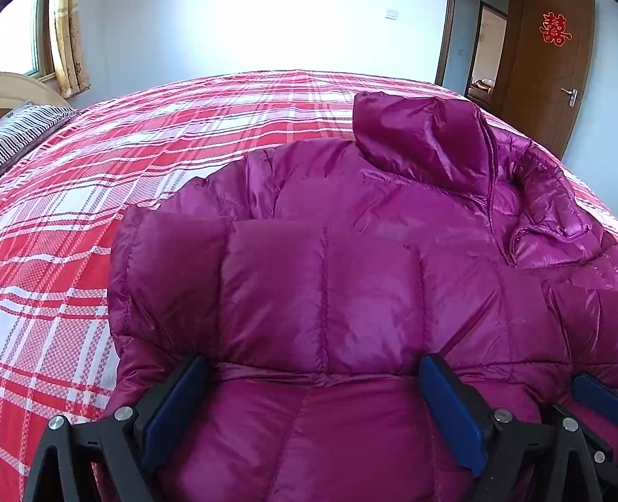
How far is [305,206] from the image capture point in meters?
0.146

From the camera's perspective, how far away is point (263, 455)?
70 mm

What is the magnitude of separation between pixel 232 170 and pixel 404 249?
0.120 m

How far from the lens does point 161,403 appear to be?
0.065 metres

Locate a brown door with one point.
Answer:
[545, 61]

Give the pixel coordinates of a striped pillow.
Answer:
(10, 141)

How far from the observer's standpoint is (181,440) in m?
0.067

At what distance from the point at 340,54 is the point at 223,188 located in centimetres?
199.1

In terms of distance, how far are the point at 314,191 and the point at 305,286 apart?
6.9 centimetres

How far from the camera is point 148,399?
6.6 cm

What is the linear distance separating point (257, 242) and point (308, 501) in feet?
0.322

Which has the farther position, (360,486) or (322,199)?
(322,199)

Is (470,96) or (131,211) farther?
(470,96)

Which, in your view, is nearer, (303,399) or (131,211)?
(303,399)

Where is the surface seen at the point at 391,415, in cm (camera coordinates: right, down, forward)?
(3.0, 5.9, 8.3)

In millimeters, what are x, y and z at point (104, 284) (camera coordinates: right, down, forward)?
(-134, 18, 142)

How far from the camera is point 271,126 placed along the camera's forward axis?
31.4 cm

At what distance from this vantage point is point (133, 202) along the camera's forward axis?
20.4cm

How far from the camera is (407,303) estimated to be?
0.342 feet
